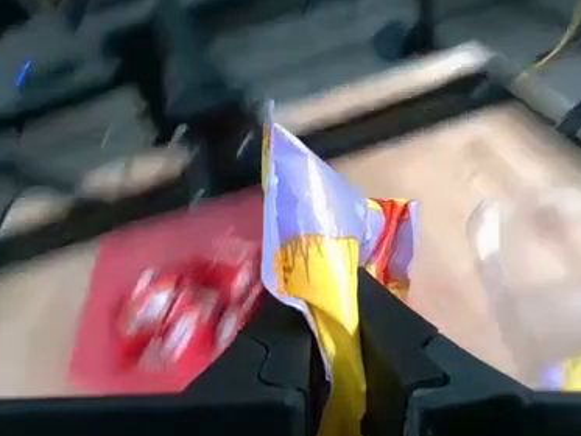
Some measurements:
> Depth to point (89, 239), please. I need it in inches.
It's about 26 in away.
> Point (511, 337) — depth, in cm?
About 41 cm.
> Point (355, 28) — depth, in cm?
About 317 cm from the camera.
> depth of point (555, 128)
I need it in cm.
Its depth is about 57 cm.
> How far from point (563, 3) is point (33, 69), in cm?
About 282 cm, straight-line.
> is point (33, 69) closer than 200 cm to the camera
yes
